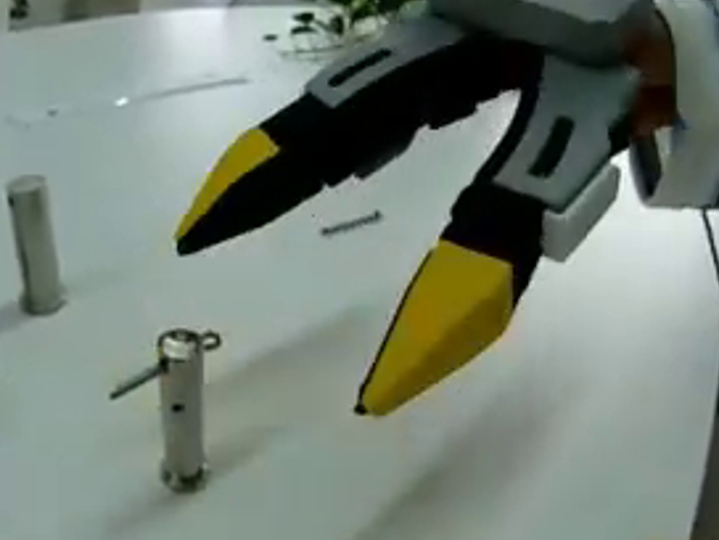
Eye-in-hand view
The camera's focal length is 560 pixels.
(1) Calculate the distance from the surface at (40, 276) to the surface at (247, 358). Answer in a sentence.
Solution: The vector from the surface at (40, 276) to the surface at (247, 358) has a length of 10.6 centimetres.
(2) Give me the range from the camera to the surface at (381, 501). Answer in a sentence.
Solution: Relative to the camera, the surface at (381, 501) sits at a depth of 19.3 centimetres.
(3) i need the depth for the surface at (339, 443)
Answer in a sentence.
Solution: From where the picture was taken, the surface at (339, 443) is about 21.3 centimetres away.
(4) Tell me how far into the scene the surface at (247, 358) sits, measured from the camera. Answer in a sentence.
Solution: The depth of the surface at (247, 358) is 24.3 centimetres.
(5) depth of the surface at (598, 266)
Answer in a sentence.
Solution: Relative to the camera, the surface at (598, 266) sits at a depth of 39.4 centimetres.
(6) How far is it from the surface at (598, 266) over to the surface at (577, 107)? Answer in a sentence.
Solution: The distance from the surface at (598, 266) to the surface at (577, 107) is 26.8 centimetres.
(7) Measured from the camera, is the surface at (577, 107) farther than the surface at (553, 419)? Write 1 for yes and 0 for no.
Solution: 0
